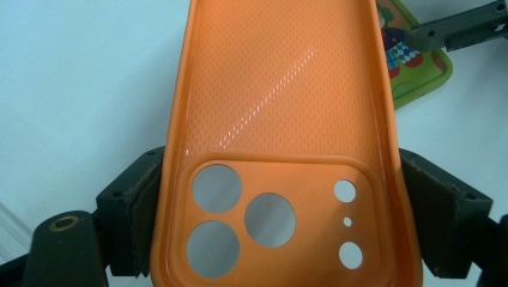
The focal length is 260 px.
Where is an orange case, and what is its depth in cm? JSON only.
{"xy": [283, 114], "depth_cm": 8.8}
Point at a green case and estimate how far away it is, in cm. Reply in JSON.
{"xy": [421, 69], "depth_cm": 19.0}
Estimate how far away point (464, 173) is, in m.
0.181
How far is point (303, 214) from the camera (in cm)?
7.6
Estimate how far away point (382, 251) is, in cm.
7.1
